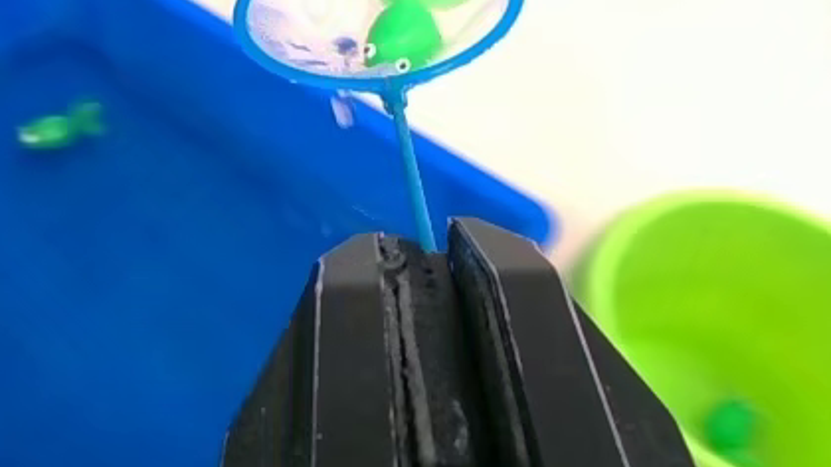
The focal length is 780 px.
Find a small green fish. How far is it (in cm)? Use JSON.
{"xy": [64, 131], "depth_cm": 36.7}
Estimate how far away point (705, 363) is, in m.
0.30
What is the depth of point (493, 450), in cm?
6.3
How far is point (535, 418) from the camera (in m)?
0.06
